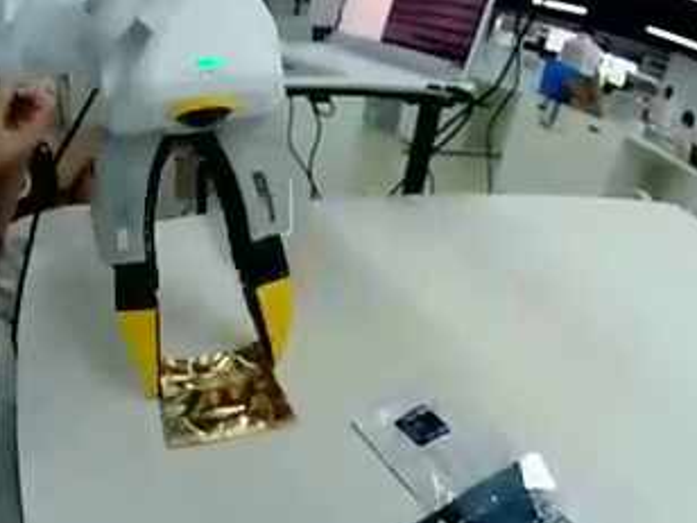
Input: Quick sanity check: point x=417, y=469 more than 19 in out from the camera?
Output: no
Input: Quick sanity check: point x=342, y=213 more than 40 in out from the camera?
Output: no
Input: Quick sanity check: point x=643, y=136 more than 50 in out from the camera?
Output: yes
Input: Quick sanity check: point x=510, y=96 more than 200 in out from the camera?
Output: no
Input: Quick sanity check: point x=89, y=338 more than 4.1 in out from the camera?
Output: yes
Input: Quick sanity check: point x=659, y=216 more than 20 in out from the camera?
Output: yes
